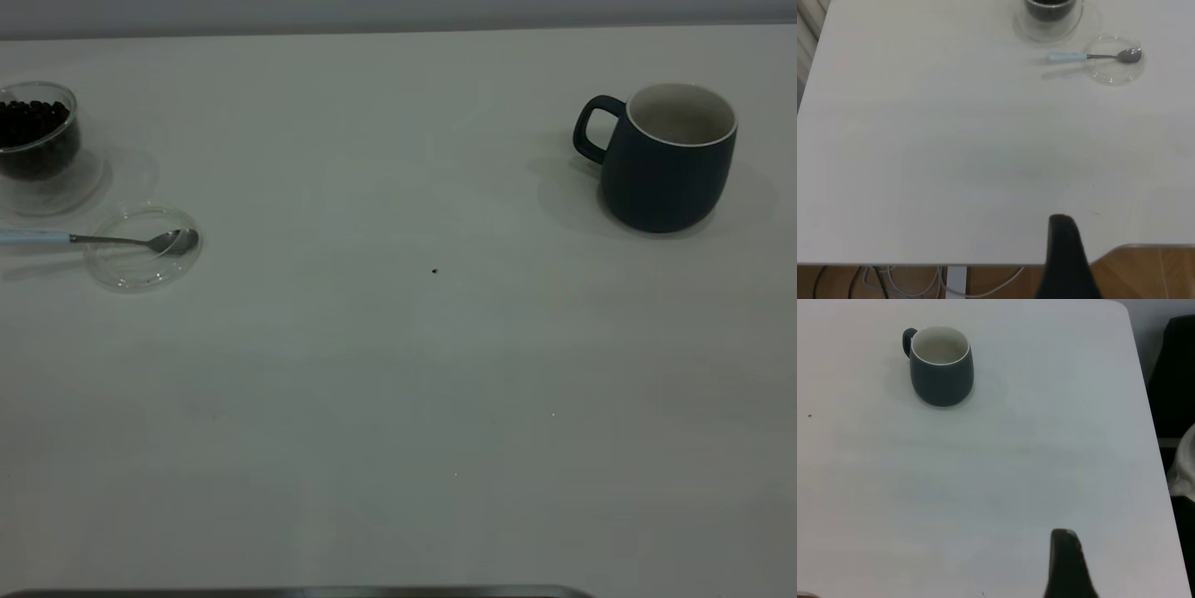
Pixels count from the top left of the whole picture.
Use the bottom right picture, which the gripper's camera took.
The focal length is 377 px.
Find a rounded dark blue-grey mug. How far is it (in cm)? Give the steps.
Location: (942, 368)
Endpoints: (933, 327), (946, 406)
Span in pixels = √((946 − 933)² + (406 − 327)²) = 80 px
Real span ≈ 11.6 cm
Depth = focal length × real span / span in pixels = 377 × 11.6 / 80 = 54.7 cm
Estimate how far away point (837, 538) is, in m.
0.465
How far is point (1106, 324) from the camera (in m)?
0.690
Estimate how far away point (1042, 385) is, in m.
0.609
